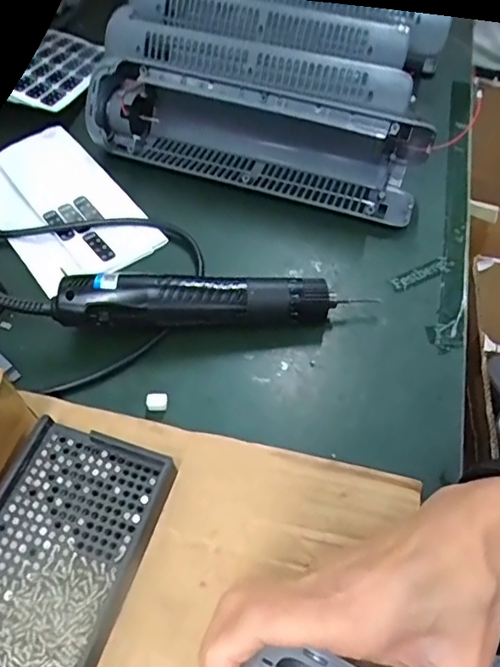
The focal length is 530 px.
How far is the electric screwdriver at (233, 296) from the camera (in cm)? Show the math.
Edge pixels: (58, 294), (376, 300)
Physical size across the view ≈ 23.7 cm
Size in the image = √((376 − 58)² + (300 − 294)²) = 318 px
Depth = focal length × physical size / size in the image = 530 × 23.7 / 318 = 39.5 cm
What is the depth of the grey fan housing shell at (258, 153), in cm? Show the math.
Edge pixels: (92, 76), (427, 158)
Physical size across the view ≈ 32.3 cm
Size in the image = √((427 − 92)² + (158 − 76)²) = 345 px
Depth = focal length × physical size / size in the image = 530 × 32.3 / 345 = 49.6 cm
